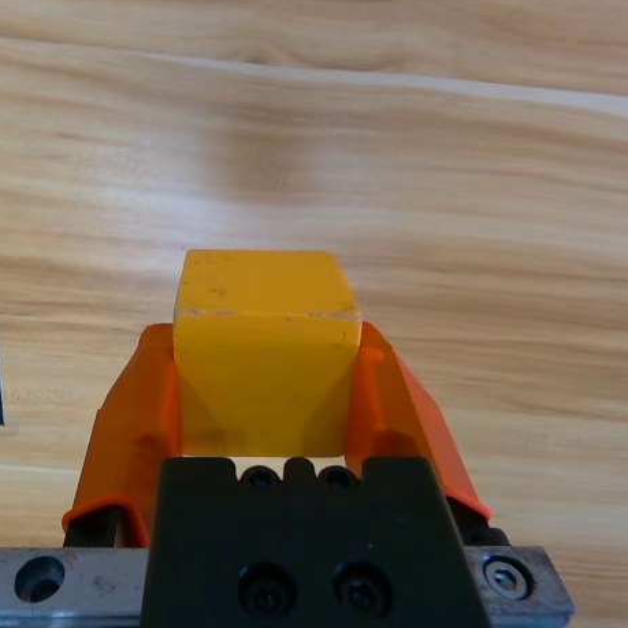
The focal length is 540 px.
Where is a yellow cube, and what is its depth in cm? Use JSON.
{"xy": [267, 320], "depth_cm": 12.0}
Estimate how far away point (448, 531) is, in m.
0.07
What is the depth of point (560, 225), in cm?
23.8
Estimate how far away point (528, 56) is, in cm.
20.9
